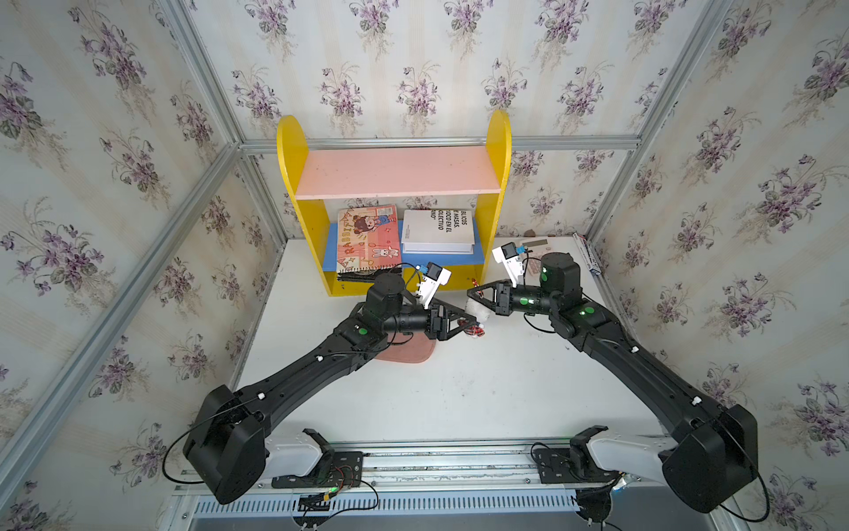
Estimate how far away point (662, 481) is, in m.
0.48
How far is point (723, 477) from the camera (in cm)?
39.7
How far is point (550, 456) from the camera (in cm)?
75.8
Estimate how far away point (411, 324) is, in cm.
63.2
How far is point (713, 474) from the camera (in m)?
0.39
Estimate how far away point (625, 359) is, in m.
0.49
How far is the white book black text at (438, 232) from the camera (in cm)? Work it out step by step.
Real size: about 21.9 cm
Edges: (402, 232), (473, 232)
Size in the image = 473 - 402 = 71 px
Focal length: about 320 px
Depth = focal length * real size / size in the image = 320 * 21.9 / 71 = 98.7 cm
